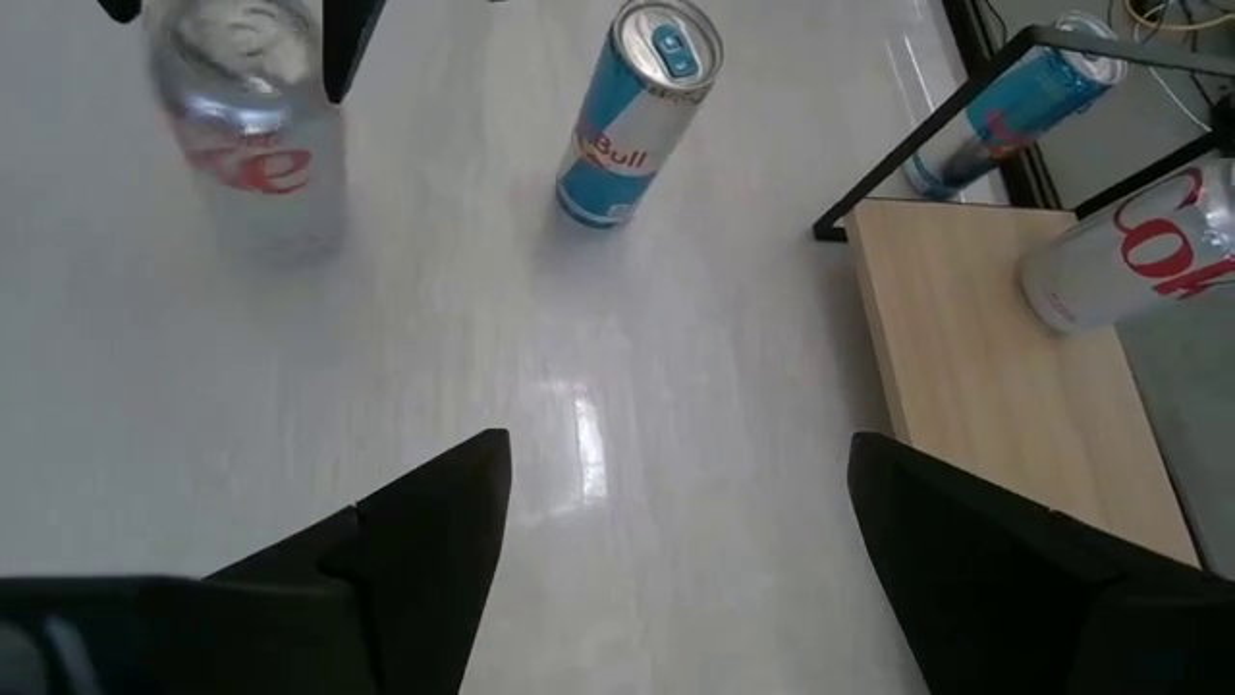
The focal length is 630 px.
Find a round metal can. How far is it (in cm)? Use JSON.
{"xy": [1143, 257], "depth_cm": 34.7}
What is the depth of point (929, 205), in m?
0.41
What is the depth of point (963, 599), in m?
0.08
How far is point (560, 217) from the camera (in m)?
0.39
